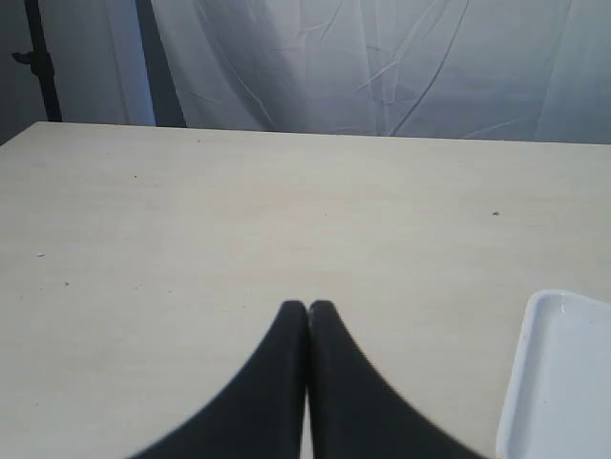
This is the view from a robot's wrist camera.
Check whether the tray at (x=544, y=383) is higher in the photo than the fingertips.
No.
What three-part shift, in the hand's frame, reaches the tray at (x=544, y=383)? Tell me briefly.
Should be 15.7 centimetres right, 14.7 centimetres down and 15.3 centimetres forward.
